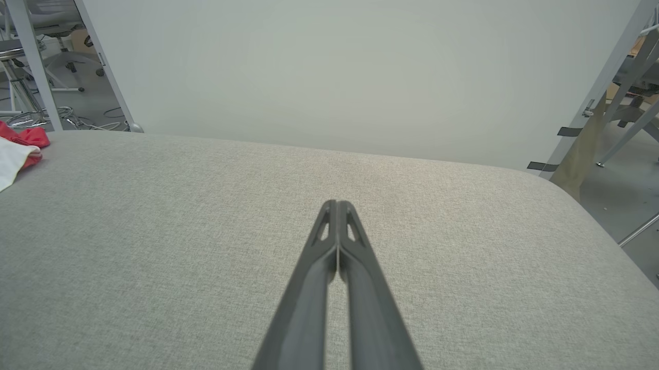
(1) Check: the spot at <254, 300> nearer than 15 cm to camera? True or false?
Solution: false
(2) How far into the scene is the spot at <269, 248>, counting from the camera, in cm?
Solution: Close to 26.7 cm.
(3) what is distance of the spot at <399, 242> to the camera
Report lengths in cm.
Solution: Maybe 28.3 cm.
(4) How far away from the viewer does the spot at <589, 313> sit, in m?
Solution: It's about 0.230 m away.
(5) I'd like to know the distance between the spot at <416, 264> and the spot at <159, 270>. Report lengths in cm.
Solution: About 25.6 cm, straight-line.
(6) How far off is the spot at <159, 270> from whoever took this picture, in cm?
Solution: I'd estimate 24.2 cm.
